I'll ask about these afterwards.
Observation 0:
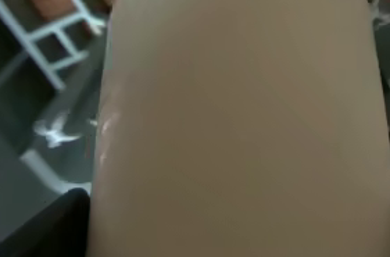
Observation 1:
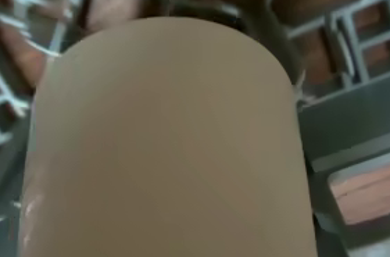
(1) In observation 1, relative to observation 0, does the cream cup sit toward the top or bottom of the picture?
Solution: bottom
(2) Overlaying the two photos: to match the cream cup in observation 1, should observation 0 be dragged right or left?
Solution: left
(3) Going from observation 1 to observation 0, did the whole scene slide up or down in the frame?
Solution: up
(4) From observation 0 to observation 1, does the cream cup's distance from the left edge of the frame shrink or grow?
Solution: shrink
